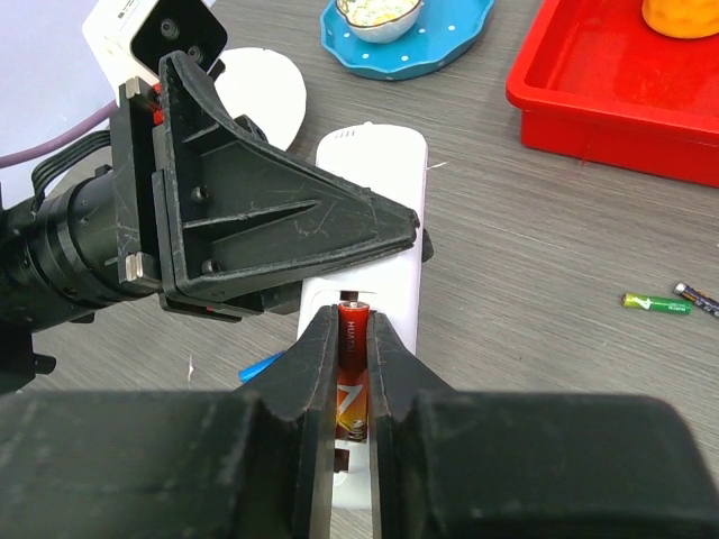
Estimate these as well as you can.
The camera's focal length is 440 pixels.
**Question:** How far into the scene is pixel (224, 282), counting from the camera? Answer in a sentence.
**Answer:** In this image, the depth of pixel (224, 282) is roughly 147 millimetres.

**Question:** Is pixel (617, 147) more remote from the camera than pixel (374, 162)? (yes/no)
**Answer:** Yes

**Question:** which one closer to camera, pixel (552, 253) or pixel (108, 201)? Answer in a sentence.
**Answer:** Between pixel (552, 253) and pixel (108, 201), the one that comes first in depth is pixel (108, 201).

